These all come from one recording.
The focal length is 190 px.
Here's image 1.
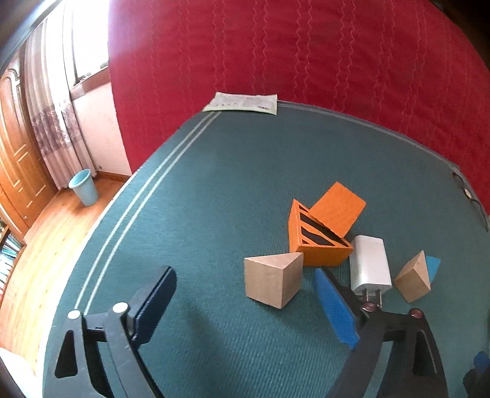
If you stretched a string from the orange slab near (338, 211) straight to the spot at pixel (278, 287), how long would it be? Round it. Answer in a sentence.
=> The vector from the orange slab near (338, 211) to the spot at pixel (278, 287) has a length of 7 centimetres.
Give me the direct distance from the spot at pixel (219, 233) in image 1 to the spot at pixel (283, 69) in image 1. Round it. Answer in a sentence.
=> The segment joining the spot at pixel (219, 233) in image 1 and the spot at pixel (283, 69) in image 1 has a length of 41 centimetres.
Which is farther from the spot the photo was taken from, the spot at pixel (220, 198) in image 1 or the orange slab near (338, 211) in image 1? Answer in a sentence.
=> Measured from the camera, the farther of the spot at pixel (220, 198) in image 1 and the orange slab near (338, 211) in image 1 is the spot at pixel (220, 198) in image 1.
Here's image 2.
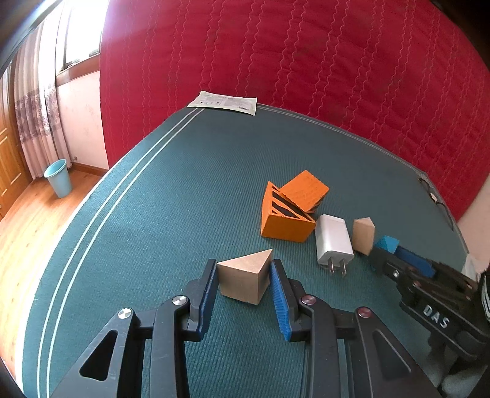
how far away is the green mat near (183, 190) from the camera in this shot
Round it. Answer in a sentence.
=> Seen from the camera, the green mat near (183, 190) lies at a depth of 19 centimetres.
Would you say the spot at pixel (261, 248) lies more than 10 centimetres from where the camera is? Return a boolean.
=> true
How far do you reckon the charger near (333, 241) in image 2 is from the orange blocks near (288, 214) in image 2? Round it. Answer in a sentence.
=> Measured in 3D, the distance from the charger near (333, 241) in image 2 to the orange blocks near (288, 214) in image 2 is 5 centimetres.
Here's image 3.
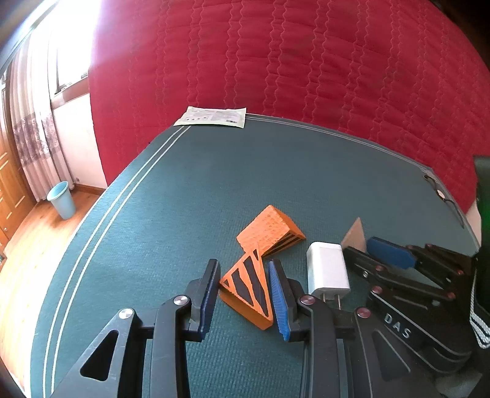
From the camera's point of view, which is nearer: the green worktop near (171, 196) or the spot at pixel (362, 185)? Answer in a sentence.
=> In the comparison between the green worktop near (171, 196) and the spot at pixel (362, 185), the closer to the camera is the green worktop near (171, 196).
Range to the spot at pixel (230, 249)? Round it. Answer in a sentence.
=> From the lens, the spot at pixel (230, 249) is about 16 centimetres away.
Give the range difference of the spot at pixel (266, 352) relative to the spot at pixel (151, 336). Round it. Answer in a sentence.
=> With the spot at pixel (151, 336) set to zero depth, the spot at pixel (266, 352) sits at 4 centimetres.
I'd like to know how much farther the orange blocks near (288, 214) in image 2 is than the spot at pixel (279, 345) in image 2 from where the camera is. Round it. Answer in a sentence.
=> Subtracting the depth of the spot at pixel (279, 345) in image 2 from that of the orange blocks near (288, 214) in image 2 gives 4 centimetres.
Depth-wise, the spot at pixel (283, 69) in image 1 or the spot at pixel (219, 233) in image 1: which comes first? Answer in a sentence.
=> In the comparison between the spot at pixel (283, 69) in image 1 and the spot at pixel (219, 233) in image 1, the closer to the camera is the spot at pixel (219, 233) in image 1.
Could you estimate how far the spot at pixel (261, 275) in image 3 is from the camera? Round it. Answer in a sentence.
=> The spot at pixel (261, 275) in image 3 is at a depth of 12 centimetres.
